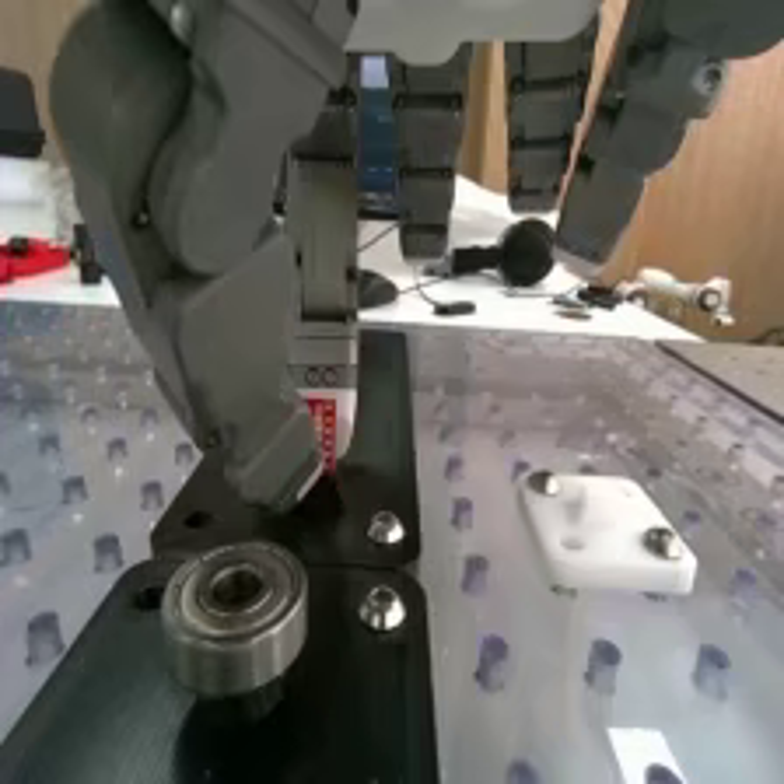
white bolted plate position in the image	x=603, y=530
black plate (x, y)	x=376, y=701
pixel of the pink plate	No pink plate visible
